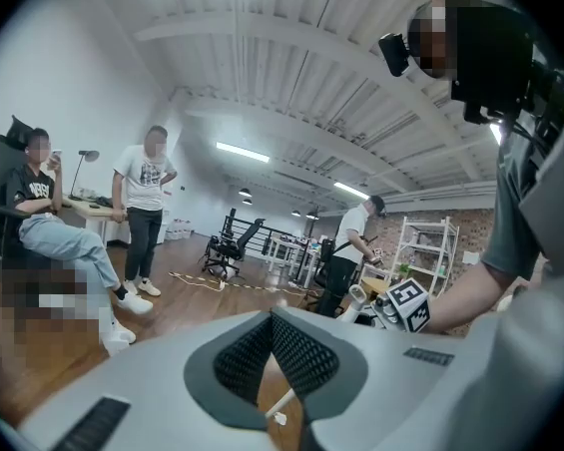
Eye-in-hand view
1. how much further back is pixel [213, 126] compared to pixel [159, 187]
Measure in meters.
2.04 metres
2. Please report the distance between the lens and pixel [341, 256]. Measure in meters.
1.46 metres
3. Pixel [215, 156]: more than 8 metres from the lens or not? Yes or no?
No
4. From this vantage point, how far off is pixel [388, 221], in meters?
4.28 metres
5. what is distance of pixel [208, 108] to the camera
Measure in meters.
2.33 metres
6. Determine the distance from pixel [159, 187] to pixel [388, 221]. Measure in meters.
5.57 metres
7. How far off is pixel [159, 133] from whoever took this picture, in meters?
1.05 metres
